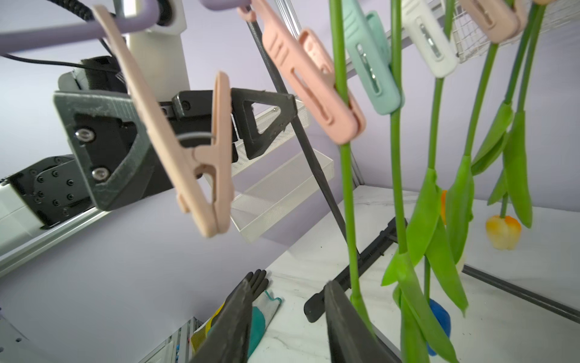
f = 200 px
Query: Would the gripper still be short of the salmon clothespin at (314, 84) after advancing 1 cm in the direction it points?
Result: Yes
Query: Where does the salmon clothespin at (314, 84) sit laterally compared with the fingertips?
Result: 1.1 cm right
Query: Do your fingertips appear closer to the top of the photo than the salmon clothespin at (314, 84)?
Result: No
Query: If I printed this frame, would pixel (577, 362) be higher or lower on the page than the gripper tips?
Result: Lower
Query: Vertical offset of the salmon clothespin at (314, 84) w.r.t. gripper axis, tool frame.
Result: 8.2 cm up
